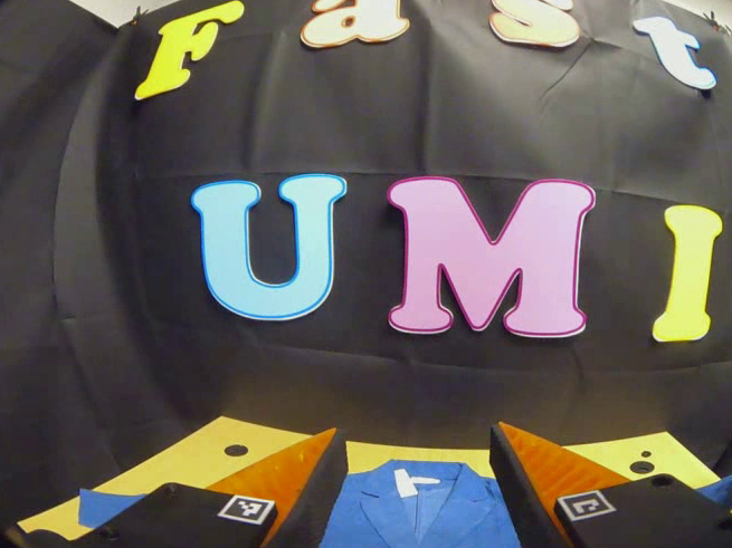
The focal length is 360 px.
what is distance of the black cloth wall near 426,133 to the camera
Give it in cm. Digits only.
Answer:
55.5
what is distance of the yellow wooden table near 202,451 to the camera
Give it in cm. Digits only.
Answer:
59.5
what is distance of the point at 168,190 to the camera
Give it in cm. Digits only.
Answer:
68.2
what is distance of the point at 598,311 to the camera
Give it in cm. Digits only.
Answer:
50.8
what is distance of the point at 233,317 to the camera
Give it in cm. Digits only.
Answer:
69.5
